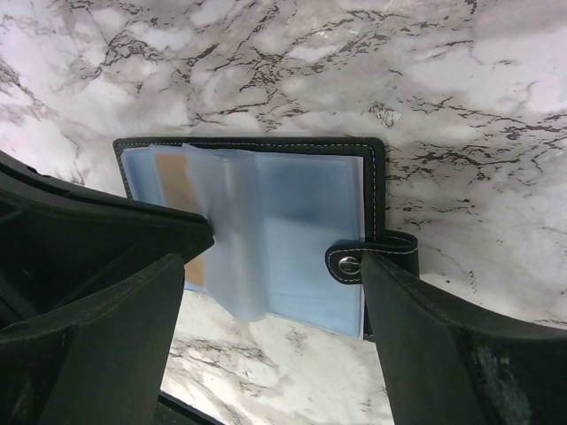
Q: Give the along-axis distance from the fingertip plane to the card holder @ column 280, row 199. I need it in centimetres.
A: About 2.8 cm.
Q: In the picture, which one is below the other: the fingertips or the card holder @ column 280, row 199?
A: The fingertips.
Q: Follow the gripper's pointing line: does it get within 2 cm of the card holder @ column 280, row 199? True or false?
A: True.
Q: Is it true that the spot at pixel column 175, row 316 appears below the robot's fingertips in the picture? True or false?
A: True.
